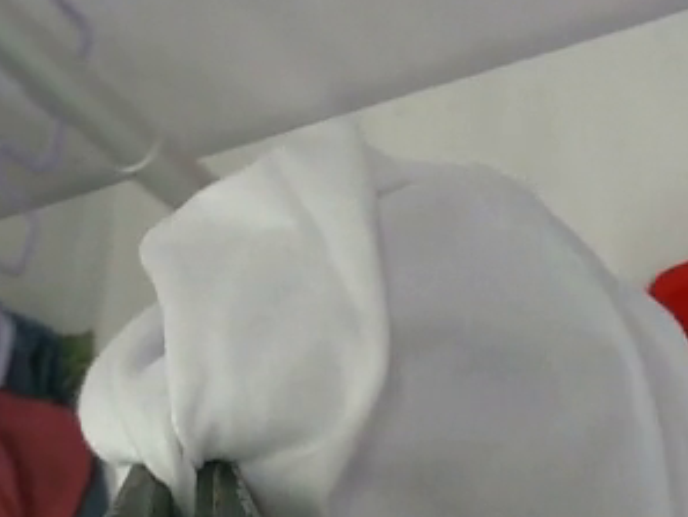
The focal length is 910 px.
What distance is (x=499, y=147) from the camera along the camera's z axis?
736 millimetres

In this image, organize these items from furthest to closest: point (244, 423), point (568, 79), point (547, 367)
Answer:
point (568, 79) → point (547, 367) → point (244, 423)

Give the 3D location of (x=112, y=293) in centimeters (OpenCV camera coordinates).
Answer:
(-21.9, 3.2, 84.0)

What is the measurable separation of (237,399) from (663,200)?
0.575 m

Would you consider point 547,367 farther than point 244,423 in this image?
Yes

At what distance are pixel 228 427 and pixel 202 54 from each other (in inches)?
27.04

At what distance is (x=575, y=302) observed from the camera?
7.19 inches

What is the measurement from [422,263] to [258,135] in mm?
724

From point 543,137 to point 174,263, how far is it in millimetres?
609

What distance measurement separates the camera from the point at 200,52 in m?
0.780

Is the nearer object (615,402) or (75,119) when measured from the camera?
(615,402)

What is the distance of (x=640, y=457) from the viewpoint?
181 millimetres

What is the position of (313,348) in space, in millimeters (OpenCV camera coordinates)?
(-5, 14, 146)

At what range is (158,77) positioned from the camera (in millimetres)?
805

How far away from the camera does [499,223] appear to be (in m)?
0.180

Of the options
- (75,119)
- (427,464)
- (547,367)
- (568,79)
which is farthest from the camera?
(568,79)

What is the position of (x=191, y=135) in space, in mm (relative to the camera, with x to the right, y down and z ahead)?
(-148, -118, 876)

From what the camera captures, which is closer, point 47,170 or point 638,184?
point 638,184

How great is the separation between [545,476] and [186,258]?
7.7cm

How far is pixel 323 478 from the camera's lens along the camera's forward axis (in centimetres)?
13.8

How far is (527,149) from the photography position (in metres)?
0.725

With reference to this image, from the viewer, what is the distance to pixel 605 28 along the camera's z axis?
0.760m

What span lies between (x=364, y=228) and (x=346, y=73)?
0.661 metres
